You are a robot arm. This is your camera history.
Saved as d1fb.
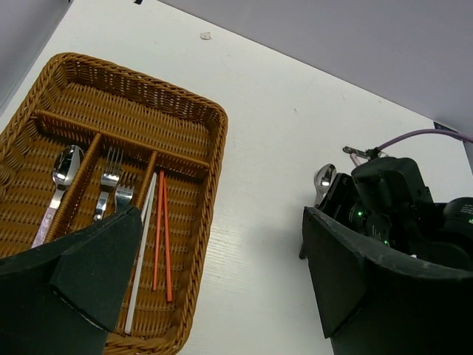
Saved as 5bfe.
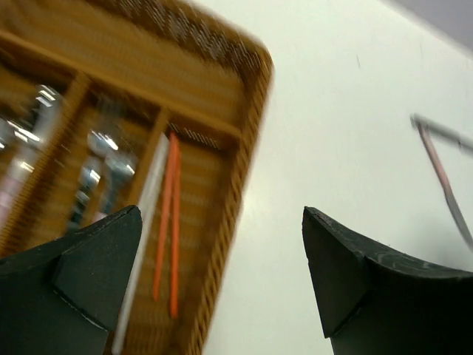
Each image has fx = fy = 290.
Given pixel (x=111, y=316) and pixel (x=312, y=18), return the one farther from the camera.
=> pixel (x=312, y=18)
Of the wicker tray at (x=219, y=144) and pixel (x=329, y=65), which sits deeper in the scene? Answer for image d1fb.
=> pixel (x=329, y=65)
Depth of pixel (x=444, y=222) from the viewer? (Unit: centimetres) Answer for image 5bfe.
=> 49.3
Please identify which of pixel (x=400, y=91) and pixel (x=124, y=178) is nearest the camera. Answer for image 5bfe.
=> pixel (x=124, y=178)
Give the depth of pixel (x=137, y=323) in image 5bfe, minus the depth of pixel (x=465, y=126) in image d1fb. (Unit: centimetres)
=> -58.2
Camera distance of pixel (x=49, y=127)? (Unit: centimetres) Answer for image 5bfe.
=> 28.6
